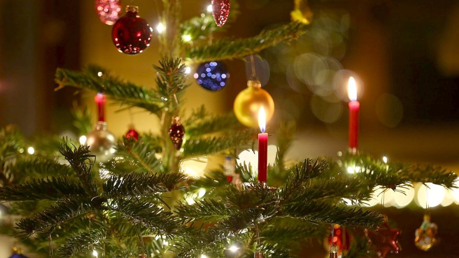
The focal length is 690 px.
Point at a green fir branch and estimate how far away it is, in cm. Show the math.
Position in the image: (245, 44)
Edge pixels: (187, 57), (306, 27)
Size in the image = √((306 - 187)² + (57 - 27)²) = 123 px
Real size ≈ 18.7 cm
Distance = focal length × real size / size in the image = 690 × 18.7 / 123 = 104.9 cm
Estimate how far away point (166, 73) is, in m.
0.954
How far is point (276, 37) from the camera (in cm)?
103.9
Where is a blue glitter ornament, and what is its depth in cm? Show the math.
Position in the image: (212, 75)
Edge pixels: (194, 73), (229, 77)
Size in the image = √((229 - 194)² + (77 - 73)²) = 35 px
Real size ≈ 5.8 cm
Distance = focal length × real size / size in the image = 690 × 5.8 / 35 = 114.3 cm
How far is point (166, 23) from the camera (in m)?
1.064
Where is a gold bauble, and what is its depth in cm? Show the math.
Position in the image: (253, 104)
Edge pixels: (244, 125), (260, 83)
Size in the image = √((260 - 244)² + (125 - 83)²) = 45 px
Real size ≈ 7.3 cm
Distance = focal length × real size / size in the image = 690 × 7.3 / 45 = 111.9 cm
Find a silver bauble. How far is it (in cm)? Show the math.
Position in the image: (101, 142)
Edge pixels: (98, 122), (104, 161)
Size in the image = √((104 - 98)² + (161 - 122)²) = 39 px
Real size ≈ 6.8 cm
Distance = focal length × real size / size in the image = 690 × 6.8 / 39 = 120.3 cm
